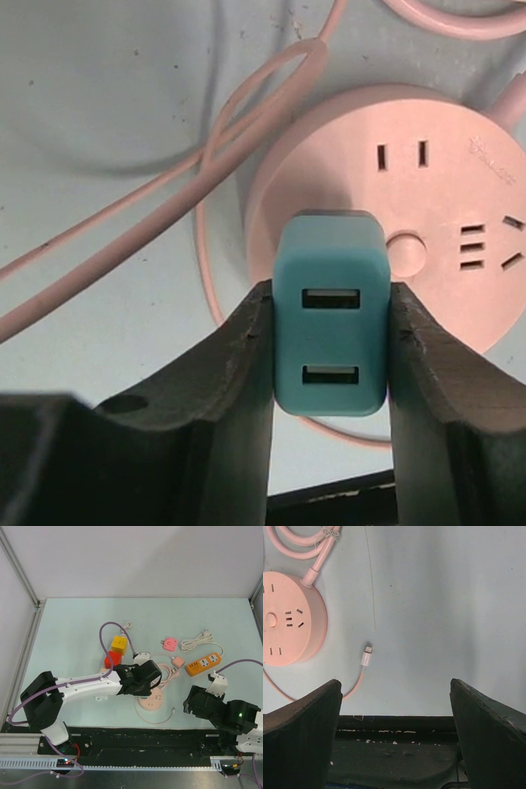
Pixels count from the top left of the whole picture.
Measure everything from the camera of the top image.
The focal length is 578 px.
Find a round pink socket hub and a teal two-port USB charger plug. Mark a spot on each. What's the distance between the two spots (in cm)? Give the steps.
Round pink socket hub: at (441, 201), depth ~ 17.5 cm
Teal two-port USB charger plug: at (329, 313), depth ~ 12.1 cm
Gap across the image ~ 4.2 cm
Depth gap = 17.5 - 12.1 = 5.4 cm
Straight-line distance = sqrt(gap across the image**2 + depth gap**2) = sqrt(4.2**2 + 5.4**2) = 6.8 cm
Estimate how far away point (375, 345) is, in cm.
10.2
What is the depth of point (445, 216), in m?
0.18
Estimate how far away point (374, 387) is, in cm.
8.3
